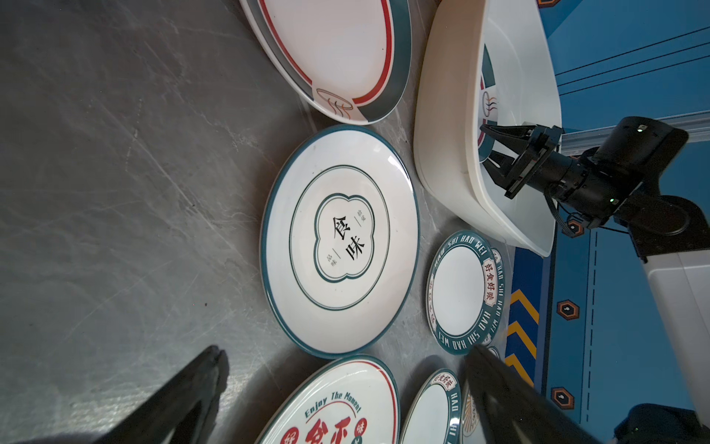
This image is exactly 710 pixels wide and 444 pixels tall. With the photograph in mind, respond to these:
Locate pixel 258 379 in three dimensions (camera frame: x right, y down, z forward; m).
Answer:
(-0.070, 0.121, 0.199)

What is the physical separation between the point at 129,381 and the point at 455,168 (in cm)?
31.1

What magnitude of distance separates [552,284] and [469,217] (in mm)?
506

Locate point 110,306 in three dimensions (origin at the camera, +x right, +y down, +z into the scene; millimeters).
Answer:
(-132, 46, 139)

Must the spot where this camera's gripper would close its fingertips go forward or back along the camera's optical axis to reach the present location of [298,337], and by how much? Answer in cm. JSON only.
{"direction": "forward", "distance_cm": 10.3}

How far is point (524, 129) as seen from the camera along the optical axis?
390mm

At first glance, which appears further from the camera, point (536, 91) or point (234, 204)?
point (536, 91)

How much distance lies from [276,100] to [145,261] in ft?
0.46

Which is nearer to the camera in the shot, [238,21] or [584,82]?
[238,21]

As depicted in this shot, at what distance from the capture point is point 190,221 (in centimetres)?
16.3

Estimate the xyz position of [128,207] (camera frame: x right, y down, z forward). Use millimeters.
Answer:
(-125, -5, 142)

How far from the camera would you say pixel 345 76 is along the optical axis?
0.25 metres

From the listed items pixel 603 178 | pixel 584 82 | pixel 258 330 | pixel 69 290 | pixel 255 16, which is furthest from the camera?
pixel 584 82

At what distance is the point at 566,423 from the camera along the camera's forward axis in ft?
0.20

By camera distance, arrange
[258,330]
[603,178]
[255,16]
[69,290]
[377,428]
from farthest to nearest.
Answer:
[603,178] → [377,428] → [258,330] → [255,16] → [69,290]

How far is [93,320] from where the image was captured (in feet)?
0.44

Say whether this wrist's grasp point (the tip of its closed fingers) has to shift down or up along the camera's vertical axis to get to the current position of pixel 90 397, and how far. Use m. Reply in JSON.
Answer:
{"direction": "down", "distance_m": 0.040}

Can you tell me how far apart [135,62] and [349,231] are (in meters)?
0.19

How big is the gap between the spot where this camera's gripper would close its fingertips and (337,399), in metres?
0.20

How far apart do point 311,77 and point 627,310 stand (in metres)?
0.81

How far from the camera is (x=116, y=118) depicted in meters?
0.14

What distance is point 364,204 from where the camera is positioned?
0.27 metres

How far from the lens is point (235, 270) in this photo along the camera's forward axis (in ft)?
0.61

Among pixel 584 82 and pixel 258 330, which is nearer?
pixel 258 330

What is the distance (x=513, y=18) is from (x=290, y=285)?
497 mm

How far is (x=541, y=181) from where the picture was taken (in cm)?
37.4

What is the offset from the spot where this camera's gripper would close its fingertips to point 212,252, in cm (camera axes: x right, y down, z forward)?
(-9.2, -2.8, 7.9)
